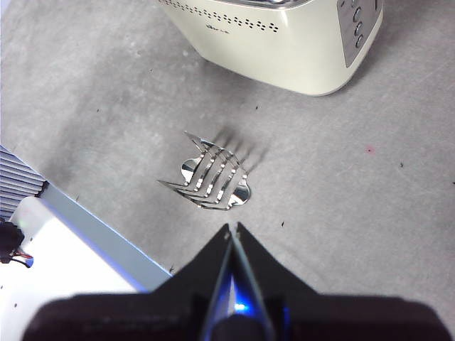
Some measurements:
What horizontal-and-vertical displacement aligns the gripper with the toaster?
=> right by 6.8 cm; up by 7.1 cm
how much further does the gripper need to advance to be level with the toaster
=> 22.1 cm
